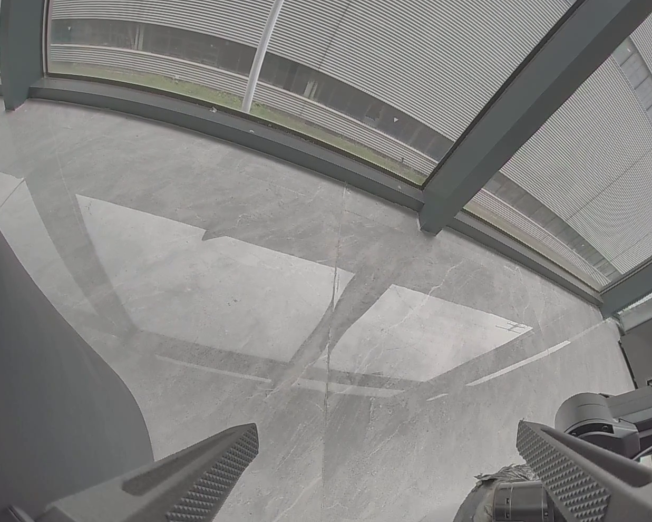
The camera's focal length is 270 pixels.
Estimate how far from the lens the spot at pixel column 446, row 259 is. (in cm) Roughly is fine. Around 80 cm
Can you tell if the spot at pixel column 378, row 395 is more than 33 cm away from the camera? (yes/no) Yes
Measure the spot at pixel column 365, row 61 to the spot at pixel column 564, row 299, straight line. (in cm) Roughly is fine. Around 133 cm
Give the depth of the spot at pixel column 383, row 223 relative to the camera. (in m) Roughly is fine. Around 0.79 m
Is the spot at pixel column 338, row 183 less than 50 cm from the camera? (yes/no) No
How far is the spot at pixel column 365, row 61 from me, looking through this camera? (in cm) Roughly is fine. Around 62 cm
